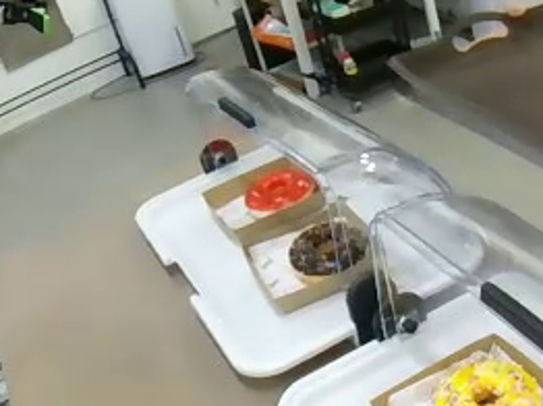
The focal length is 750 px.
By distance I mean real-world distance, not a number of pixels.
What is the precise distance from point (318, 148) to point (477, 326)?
9.40 inches

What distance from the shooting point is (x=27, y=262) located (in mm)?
1115

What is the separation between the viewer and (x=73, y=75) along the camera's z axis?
4195 millimetres

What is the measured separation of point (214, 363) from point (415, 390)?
241mm

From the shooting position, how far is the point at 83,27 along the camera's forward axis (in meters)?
4.131

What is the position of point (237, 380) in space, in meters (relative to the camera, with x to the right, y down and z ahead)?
(-0.035, 0.185, 0.774)

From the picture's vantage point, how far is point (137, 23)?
4.015m

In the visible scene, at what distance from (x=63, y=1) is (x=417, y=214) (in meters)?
3.825

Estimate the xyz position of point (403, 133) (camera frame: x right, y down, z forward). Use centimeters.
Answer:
(52.6, -28.6, 299.8)

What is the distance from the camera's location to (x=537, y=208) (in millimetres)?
2362

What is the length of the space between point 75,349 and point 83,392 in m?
0.088

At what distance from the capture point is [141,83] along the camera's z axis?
4079 mm

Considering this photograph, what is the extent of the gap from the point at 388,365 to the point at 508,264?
0.735 ft

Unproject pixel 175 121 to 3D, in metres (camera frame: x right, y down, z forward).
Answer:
(-0.445, -0.389, 3.508)

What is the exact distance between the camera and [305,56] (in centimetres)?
344.8

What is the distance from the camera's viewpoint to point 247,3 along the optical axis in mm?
3841

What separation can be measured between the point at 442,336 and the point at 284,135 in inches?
10.35

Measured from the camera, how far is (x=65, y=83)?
418.9 centimetres
